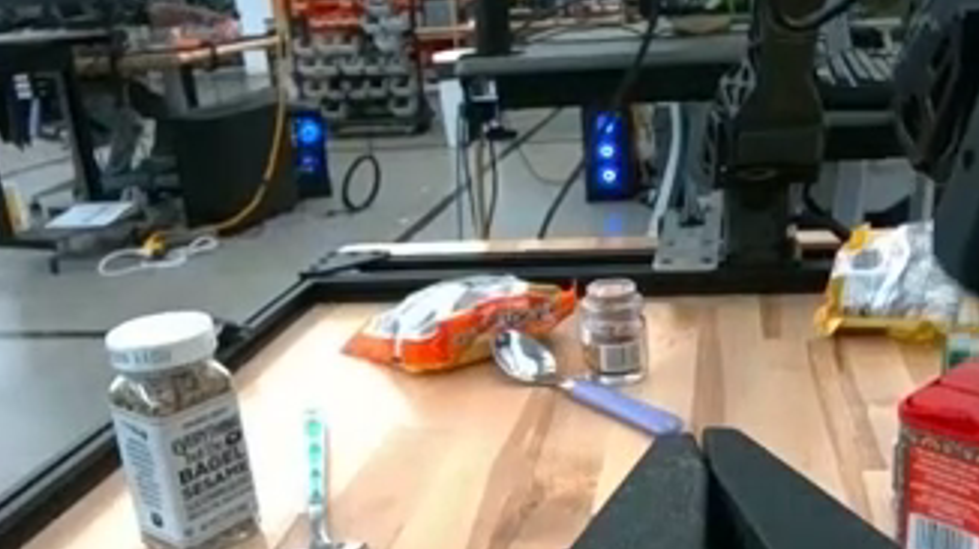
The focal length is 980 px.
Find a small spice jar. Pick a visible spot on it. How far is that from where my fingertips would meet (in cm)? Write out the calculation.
Where the fingertips would meet: at (696, 470), depth ≈ 11.0 cm
Small spice jar: at (172, 394), depth ≈ 42.8 cm
Forward = object depth - fingertip depth = 42.8 - 11.0 = 31.8 cm
Right of the fingertips ≈ -20.2 cm
Down from the fingertips ≈ 2.3 cm
Straight-line distance = √(forward² + right² + down²) = √(31.8² + (-20.2)² + 2.3²) = 37.7 cm
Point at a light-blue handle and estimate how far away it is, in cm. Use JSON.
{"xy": [629, 409], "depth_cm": 56.4}
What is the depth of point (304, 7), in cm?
490.5
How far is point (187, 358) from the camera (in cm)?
42.8
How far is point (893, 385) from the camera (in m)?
0.583
